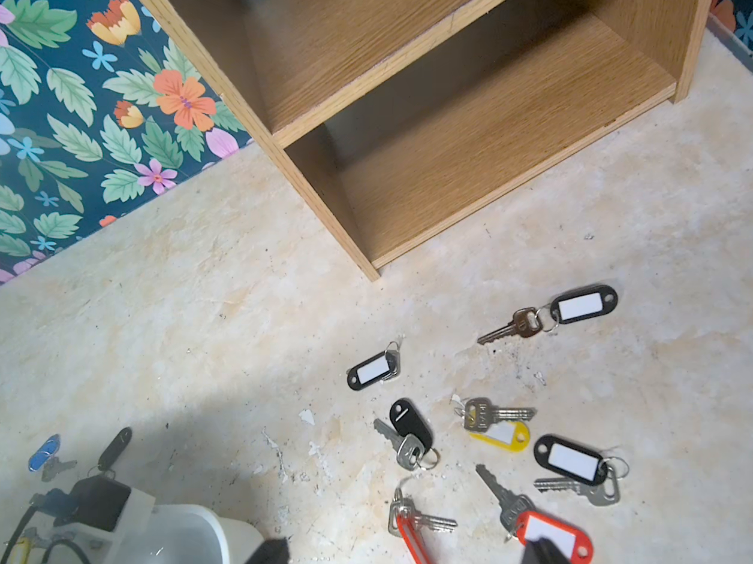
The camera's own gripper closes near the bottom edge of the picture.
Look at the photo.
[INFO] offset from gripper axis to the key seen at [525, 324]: 10.5 cm to the right, 5.3 cm down
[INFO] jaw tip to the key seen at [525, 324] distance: 26.2 cm
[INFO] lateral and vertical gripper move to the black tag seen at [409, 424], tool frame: 1.2 cm to the right, 12.3 cm down
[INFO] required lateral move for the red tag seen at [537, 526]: right
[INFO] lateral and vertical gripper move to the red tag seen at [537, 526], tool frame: 9.5 cm to the right, 14.2 cm down
